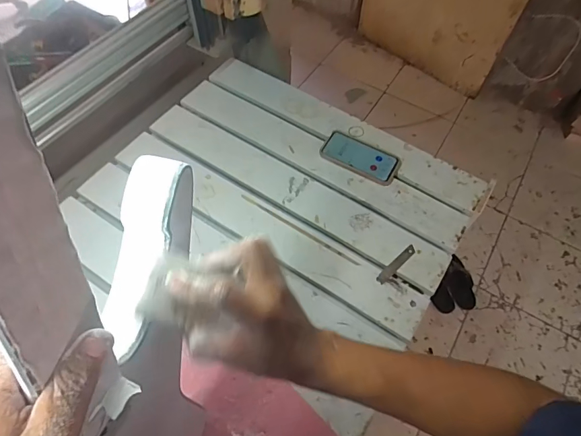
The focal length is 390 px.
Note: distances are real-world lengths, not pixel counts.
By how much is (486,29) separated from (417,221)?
138.8 centimetres

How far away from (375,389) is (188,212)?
0.765ft

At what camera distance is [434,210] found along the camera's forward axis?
2.591 ft

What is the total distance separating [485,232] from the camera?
5.435 feet

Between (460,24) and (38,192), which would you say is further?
(460,24)

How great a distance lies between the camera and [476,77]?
188.2 centimetres

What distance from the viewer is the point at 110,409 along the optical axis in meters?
0.272

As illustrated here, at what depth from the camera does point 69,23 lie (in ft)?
3.249

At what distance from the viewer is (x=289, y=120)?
88.6cm

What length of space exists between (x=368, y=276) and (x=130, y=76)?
1.972 ft

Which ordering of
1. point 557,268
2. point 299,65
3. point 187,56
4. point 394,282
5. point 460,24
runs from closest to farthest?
point 394,282 < point 187,56 < point 557,268 < point 460,24 < point 299,65

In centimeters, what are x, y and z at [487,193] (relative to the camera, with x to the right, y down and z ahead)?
(41.2, -5.2, 81.6)

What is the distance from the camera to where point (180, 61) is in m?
1.224

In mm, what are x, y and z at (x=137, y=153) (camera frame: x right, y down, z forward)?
(-329, -138, 859)

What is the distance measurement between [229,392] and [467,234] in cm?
135.6

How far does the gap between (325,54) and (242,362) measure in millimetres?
2205

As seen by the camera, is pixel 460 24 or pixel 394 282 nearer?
pixel 394 282

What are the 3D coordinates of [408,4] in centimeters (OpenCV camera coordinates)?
(57.1, -103.0, 191.4)

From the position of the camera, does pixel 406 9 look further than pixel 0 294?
Yes

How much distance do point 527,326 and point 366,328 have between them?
1.121 m

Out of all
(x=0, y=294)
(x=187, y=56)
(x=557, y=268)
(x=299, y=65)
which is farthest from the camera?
(x=299, y=65)

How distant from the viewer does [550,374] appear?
1378mm

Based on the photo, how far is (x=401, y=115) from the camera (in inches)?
75.51
